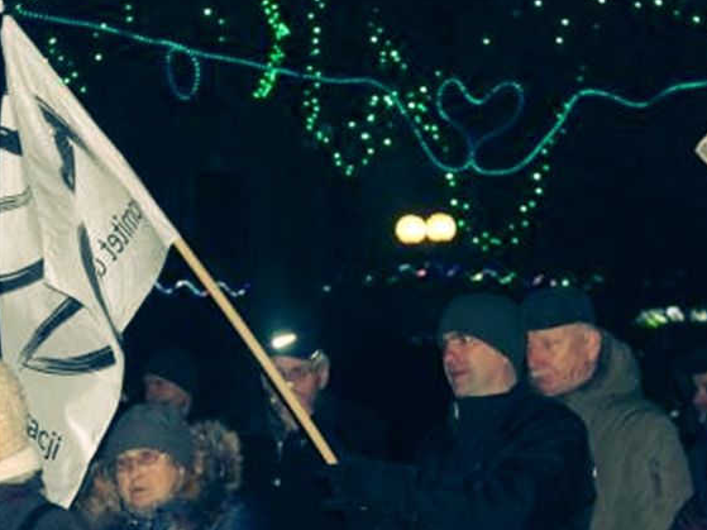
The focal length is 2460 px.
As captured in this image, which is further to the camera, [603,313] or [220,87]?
[603,313]

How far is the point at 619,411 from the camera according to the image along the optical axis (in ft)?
25.4

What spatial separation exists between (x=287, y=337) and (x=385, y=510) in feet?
4.93

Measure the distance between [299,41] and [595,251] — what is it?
9.66m

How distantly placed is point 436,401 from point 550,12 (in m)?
3.69

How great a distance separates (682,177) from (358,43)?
8.65 metres

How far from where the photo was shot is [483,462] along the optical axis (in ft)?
22.9

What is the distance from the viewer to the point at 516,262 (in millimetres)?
28144

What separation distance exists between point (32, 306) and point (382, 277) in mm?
22515

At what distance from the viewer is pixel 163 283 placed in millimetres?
23301

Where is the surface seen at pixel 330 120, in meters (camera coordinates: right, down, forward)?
(-0.18, -1.12, 19.10)

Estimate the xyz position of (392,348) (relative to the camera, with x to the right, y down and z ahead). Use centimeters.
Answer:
(34, 72, 2121)

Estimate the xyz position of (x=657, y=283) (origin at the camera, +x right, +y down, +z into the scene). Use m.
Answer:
(3.48, 0.22, 28.25)

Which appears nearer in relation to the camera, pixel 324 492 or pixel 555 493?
pixel 555 493

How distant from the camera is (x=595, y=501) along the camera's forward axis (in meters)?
7.16

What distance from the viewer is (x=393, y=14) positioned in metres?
18.9

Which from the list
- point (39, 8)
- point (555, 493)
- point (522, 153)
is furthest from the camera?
point (522, 153)

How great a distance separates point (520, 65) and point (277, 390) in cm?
1301

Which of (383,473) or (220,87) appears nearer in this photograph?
(383,473)

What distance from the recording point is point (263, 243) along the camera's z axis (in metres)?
20.3

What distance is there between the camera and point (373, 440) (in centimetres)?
913

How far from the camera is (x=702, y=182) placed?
26007 mm

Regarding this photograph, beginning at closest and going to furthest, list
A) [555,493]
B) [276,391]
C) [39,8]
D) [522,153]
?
[555,493]
[276,391]
[39,8]
[522,153]
